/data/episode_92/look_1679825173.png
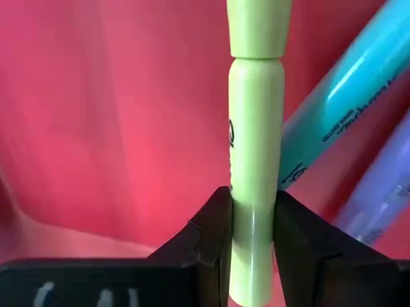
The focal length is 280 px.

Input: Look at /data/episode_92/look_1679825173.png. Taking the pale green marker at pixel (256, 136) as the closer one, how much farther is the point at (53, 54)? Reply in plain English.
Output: The additional distance from the camera to the point at (53, 54), beyond the pale green marker at pixel (256, 136), is 4.7 cm.
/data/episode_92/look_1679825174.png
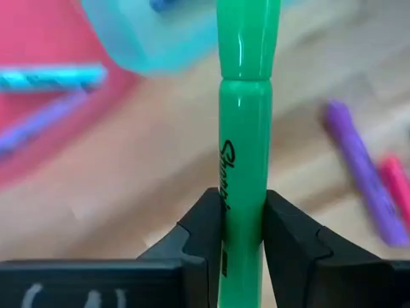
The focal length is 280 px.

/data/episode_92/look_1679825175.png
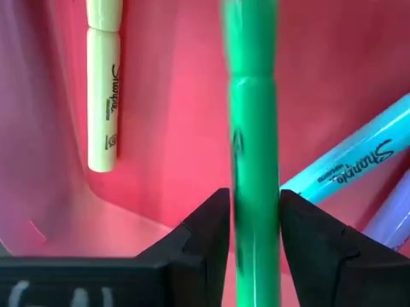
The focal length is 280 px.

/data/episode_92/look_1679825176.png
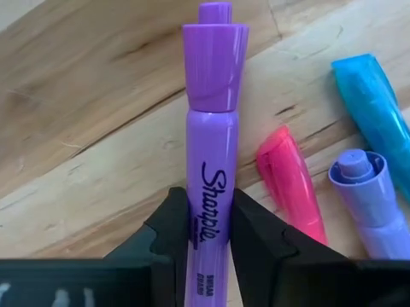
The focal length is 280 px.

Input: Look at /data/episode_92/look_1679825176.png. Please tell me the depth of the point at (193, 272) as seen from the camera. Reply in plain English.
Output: The camera sees the point at (193, 272) at a depth of 9.0 cm.
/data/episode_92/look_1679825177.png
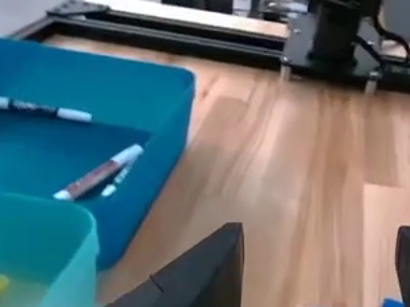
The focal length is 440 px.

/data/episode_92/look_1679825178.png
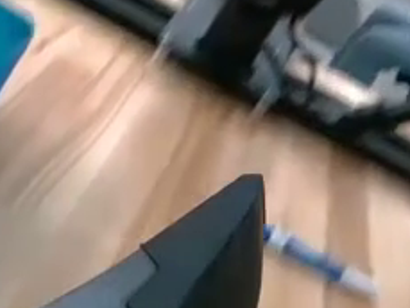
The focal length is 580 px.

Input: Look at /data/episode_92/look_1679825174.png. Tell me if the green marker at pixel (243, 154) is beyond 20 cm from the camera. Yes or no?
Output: no
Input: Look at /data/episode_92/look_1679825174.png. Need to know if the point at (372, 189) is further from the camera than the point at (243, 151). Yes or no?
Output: yes
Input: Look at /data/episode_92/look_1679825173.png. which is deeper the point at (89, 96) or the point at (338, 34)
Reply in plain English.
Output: Between the point at (89, 96) and the point at (338, 34), the more distant from the lens is the point at (89, 96).
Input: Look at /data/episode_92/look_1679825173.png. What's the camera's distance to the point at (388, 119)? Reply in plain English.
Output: The camera sees the point at (388, 119) at a depth of 9.4 cm.
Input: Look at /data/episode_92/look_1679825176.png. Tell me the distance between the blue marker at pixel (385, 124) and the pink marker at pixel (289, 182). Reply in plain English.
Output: The distance separating the blue marker at pixel (385, 124) and the pink marker at pixel (289, 182) is roughly 3.1 cm.
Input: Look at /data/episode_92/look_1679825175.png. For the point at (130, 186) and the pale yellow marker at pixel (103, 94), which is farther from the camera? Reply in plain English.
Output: Comparing how far the point at (130, 186) and the pale yellow marker at pixel (103, 94) are from the camera, the farther is the point at (130, 186).
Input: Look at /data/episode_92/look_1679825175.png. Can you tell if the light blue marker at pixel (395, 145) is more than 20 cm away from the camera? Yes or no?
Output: no
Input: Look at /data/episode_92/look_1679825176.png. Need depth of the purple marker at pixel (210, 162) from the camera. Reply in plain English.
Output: Measured from the camera, the purple marker at pixel (210, 162) is 7.5 cm away.
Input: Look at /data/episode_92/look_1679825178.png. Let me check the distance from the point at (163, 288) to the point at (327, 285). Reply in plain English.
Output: The point at (163, 288) and the point at (327, 285) are 37.5 cm apart.
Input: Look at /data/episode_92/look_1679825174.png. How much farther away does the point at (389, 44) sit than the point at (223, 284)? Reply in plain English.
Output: The offset in depth of the point at (389, 44) relative to the point at (223, 284) is 10.6 cm.
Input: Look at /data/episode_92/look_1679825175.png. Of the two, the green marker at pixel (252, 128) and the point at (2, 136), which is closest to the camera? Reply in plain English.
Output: Weighing the green marker at pixel (252, 128) against the point at (2, 136) for camera distance, the nearer is the green marker at pixel (252, 128).
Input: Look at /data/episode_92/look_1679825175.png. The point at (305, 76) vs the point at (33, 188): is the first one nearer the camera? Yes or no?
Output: yes
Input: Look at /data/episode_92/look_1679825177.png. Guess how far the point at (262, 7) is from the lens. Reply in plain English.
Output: The z-distance from the camera to the point at (262, 7) is 224.6 cm.
